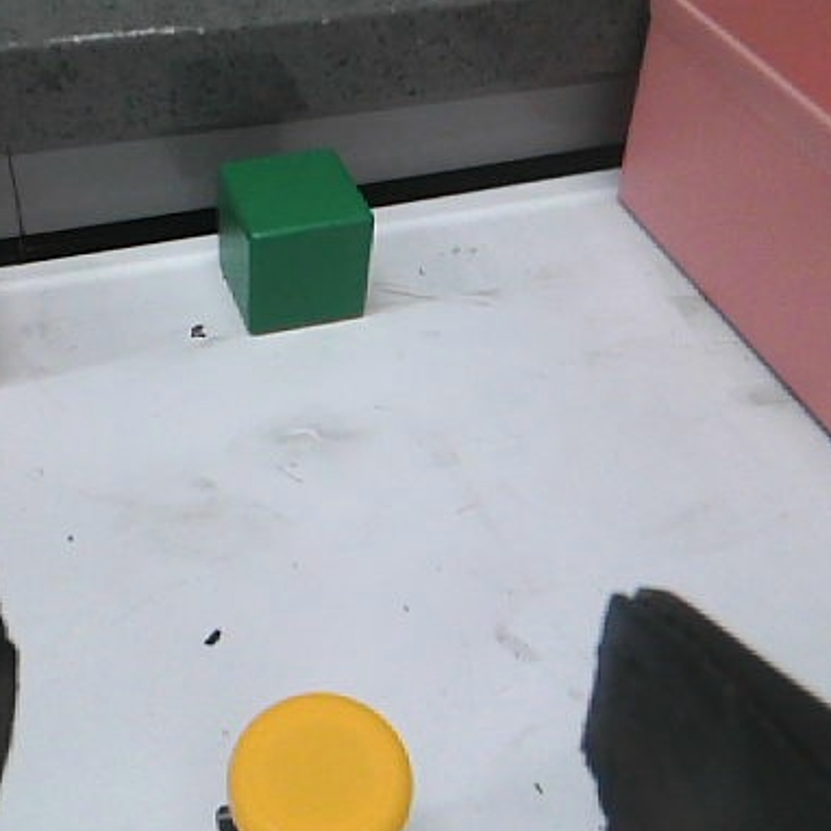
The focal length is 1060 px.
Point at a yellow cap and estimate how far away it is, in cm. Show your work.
Position in the image: (318, 766)
Endpoints: (229, 785), (412, 785)
Size in pixels = 412 - 229 = 183 px
Real size ≈ 3.7 cm
Distance = focal length × real size / size in pixels = 1060 × 3.7 / 183 = 21.4 cm
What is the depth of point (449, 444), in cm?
38.4
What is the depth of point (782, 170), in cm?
38.2
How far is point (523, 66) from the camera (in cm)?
45.0
